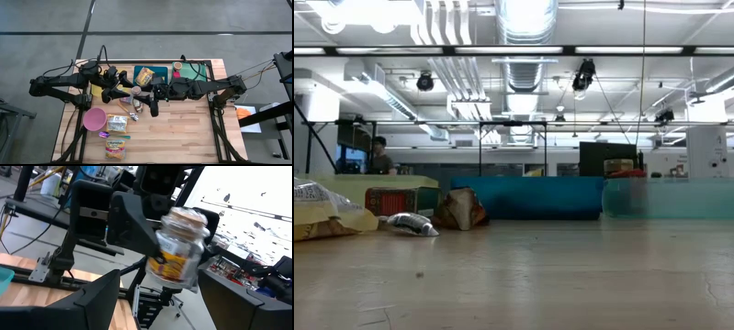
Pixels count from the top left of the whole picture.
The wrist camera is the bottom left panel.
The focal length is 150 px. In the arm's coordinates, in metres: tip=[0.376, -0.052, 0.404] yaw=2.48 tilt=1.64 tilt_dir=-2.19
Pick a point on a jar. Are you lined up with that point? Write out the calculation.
Jar: pixel (179, 248)
Going straight down, the gripper lands at: (160, 275)
Offset right in the picture: about 0.002 m
Offset up in the picture: about 0.002 m
Picture right, in the arm's axes = (cos(yaw), sin(yaw)) = (cos(2.48), sin(2.48)) = (-0.789, 0.614)
Picture up, in the arm's axes = (-sin(yaw), cos(yaw)) = (-0.614, -0.789)
Move = offset right * picture right + offset up * picture up = 0.002 * (-0.789, 0.614) + 0.002 * (-0.614, -0.789) = (-0.003, 0.000) m
Target = tip + move = (0.376, -0.052) + (-0.003, 0.000) = (0.373, -0.052) m
Length of the move = sqrt((-0.003)^2 + 0.000^2) = 0.003 m
Lined up (within 0.02 m)? 0.003 < 0.02, so yes
